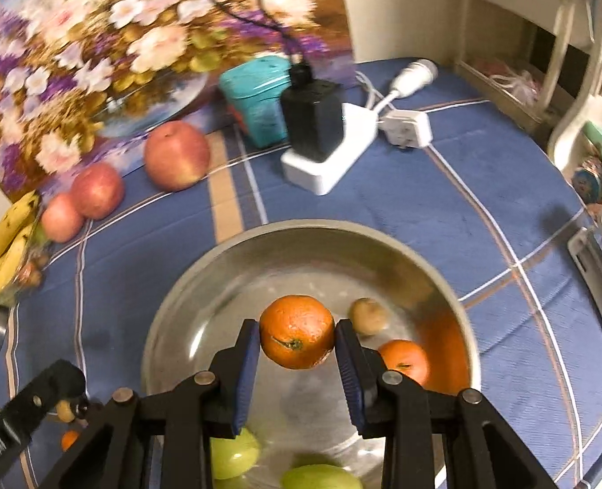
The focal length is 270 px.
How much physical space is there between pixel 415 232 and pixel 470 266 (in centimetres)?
5.7

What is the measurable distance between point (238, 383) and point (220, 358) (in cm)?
1.5

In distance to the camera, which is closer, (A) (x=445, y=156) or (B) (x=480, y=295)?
(B) (x=480, y=295)

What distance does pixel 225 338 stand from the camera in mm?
197

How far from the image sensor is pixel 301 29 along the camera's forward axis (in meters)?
0.261

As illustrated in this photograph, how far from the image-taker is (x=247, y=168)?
0.281 metres

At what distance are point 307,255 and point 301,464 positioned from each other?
159 mm

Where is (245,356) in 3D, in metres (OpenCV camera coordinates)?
(-0.019, 0.039, 0.089)

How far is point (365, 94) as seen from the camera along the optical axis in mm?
328

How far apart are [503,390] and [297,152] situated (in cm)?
26.8

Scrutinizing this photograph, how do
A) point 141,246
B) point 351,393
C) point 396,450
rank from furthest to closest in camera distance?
point 141,246
point 351,393
point 396,450

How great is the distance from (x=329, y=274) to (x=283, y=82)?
0.190 m

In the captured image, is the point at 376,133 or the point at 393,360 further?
the point at 376,133

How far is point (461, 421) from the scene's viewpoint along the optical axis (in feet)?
0.182

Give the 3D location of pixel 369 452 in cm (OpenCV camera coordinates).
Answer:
(4.8, 14.2, 14.3)

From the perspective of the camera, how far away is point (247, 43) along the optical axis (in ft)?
0.849

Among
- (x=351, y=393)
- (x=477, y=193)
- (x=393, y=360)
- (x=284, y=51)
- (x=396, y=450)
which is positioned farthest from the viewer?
(x=284, y=51)

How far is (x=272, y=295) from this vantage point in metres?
0.208

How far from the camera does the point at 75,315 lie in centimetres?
22.5

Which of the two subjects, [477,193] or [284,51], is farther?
[284,51]

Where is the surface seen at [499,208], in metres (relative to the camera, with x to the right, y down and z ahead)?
(0.197, -0.038, 0.216)

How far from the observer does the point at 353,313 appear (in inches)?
6.93

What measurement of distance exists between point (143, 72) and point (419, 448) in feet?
1.267
